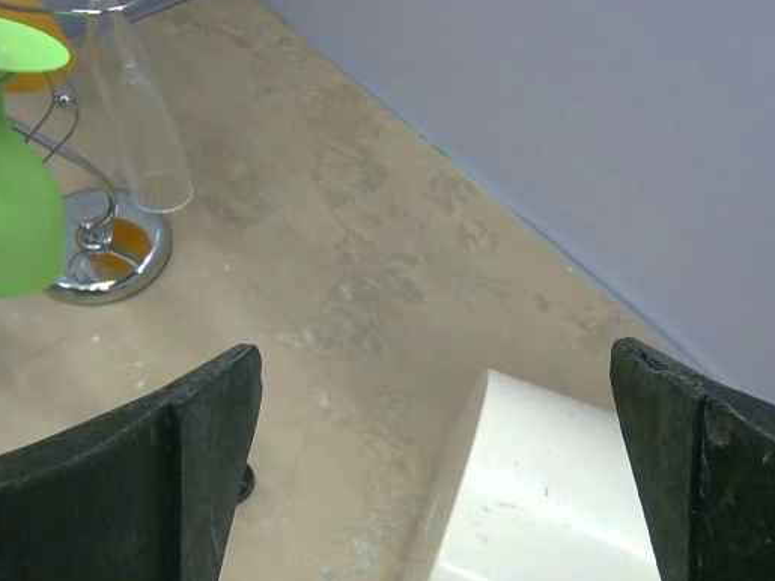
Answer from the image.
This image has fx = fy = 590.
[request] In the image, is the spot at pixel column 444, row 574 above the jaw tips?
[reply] No.
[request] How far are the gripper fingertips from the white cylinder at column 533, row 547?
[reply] 243 mm.
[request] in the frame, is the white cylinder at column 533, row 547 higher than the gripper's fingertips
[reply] No.
